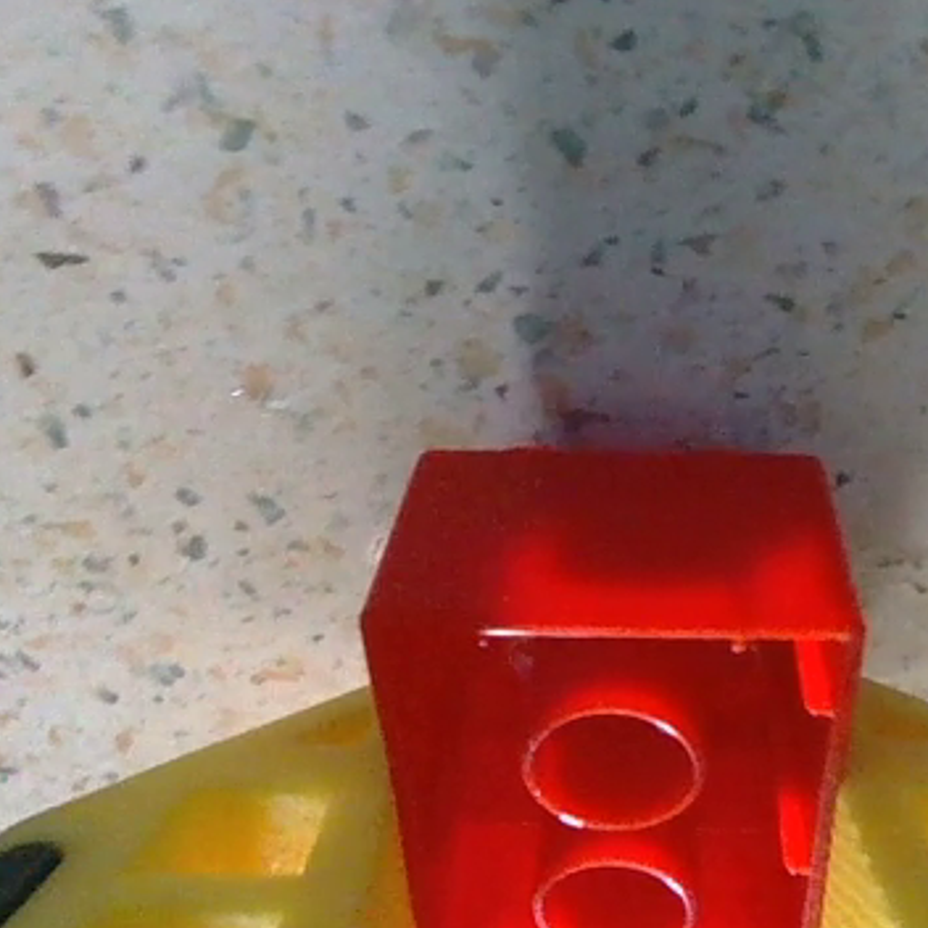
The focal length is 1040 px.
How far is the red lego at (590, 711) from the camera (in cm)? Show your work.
Real span ≈ 3.2 cm
Edge pixels: (378, 711), (850, 711)
Span in pixels = 850 - 378 = 472 px
Depth = focal length · real span / span in pixels = 1040 · 3.2 / 472 = 7.1 cm
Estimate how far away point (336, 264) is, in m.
0.085
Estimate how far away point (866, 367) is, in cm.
8.5
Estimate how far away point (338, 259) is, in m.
0.085
